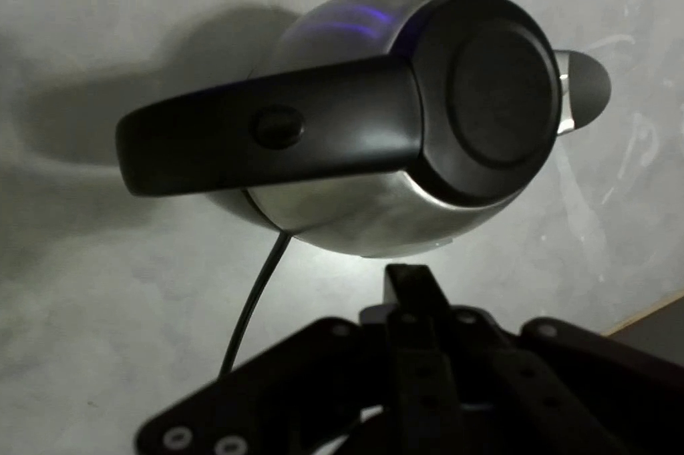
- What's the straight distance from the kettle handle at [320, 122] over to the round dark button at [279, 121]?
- Somewhere around 14 millimetres.
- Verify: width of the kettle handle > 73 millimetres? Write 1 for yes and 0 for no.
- 0
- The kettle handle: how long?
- Best guess, 118 millimetres.
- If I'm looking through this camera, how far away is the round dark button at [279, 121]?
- Maybe 166 millimetres.
